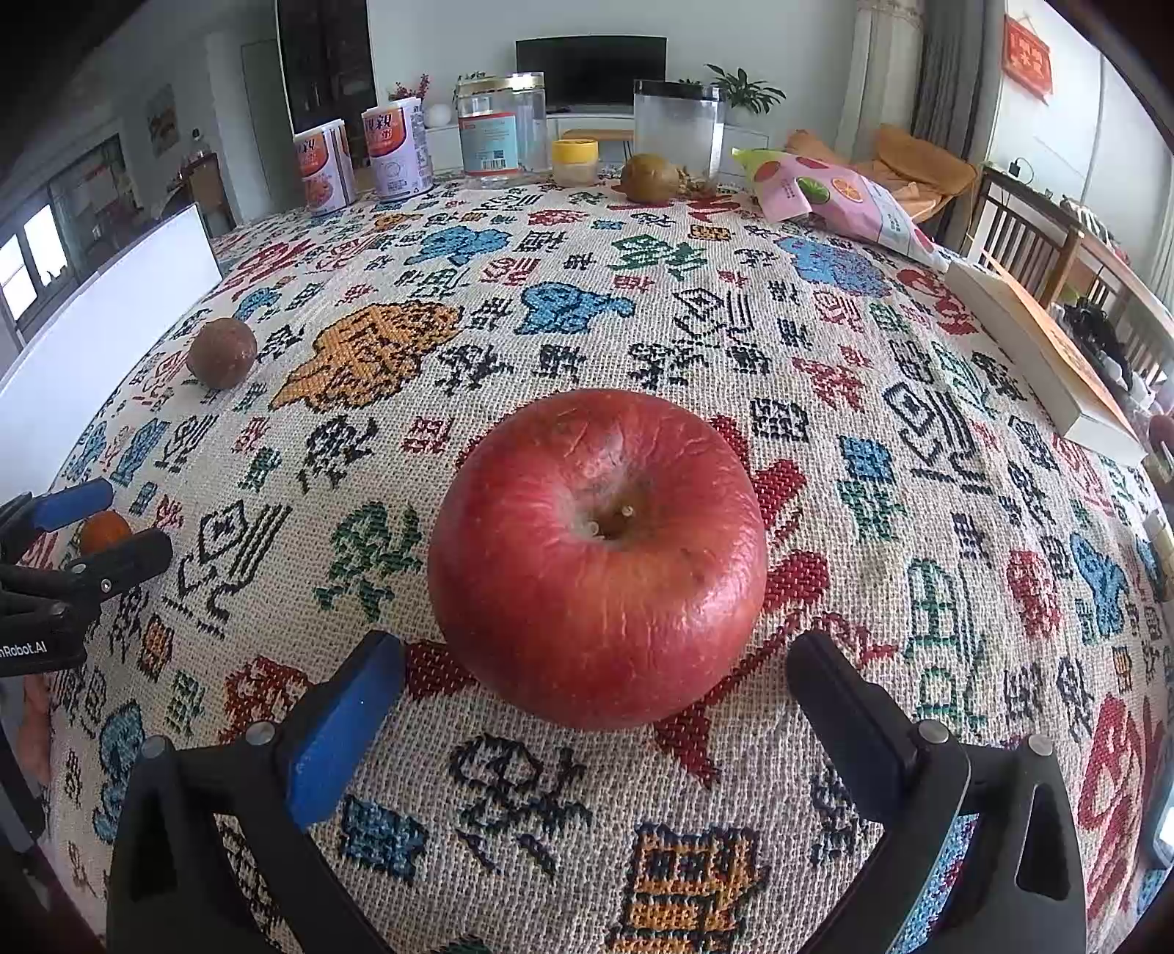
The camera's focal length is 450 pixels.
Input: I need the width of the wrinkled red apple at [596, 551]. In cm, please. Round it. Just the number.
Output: 6
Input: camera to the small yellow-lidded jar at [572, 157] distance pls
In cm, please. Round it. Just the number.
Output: 33
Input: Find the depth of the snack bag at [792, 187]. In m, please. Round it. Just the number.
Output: 0.27
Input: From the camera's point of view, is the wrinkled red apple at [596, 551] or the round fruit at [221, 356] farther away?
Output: round fruit
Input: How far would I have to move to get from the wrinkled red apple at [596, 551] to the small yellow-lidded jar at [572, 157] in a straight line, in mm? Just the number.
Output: 425
